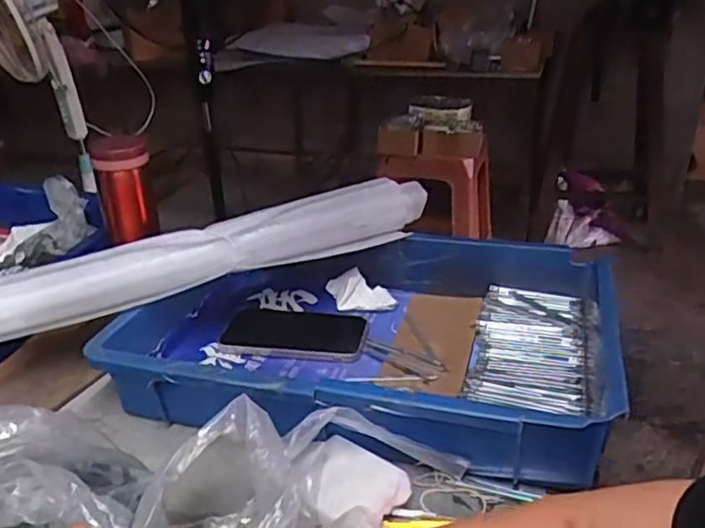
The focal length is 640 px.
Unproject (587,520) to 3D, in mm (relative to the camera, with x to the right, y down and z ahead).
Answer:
(112, 123, 306)

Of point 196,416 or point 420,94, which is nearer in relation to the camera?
point 196,416

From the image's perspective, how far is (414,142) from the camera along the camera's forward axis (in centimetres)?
159.7

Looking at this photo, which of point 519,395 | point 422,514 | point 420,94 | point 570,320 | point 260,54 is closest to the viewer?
point 422,514

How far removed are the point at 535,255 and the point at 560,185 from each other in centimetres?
136.8

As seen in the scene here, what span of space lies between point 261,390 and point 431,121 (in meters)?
1.27

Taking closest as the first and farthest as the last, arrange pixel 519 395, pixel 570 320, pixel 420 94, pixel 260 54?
pixel 519 395, pixel 570 320, pixel 420 94, pixel 260 54

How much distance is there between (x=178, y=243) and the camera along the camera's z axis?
23.71 inches

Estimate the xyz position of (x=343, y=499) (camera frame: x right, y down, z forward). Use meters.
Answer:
(-0.006, 0.165, 0.448)

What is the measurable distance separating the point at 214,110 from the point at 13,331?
4.952 ft

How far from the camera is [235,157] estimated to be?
207.4 centimetres

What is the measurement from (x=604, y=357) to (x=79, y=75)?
1.93m

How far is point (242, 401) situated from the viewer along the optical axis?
421 mm

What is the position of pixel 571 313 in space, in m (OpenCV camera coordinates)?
(0.220, 0.050, 0.642)

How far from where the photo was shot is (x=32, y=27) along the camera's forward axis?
1548 millimetres

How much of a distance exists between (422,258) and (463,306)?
7.0 centimetres

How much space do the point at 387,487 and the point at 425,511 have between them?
3.6 centimetres

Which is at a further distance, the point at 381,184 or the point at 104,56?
the point at 104,56

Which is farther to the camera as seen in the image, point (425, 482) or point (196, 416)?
point (196, 416)

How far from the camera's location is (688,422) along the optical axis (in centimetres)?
137.2

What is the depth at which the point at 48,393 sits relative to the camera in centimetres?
59.4

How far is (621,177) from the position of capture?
1.94 metres

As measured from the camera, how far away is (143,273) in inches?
22.18
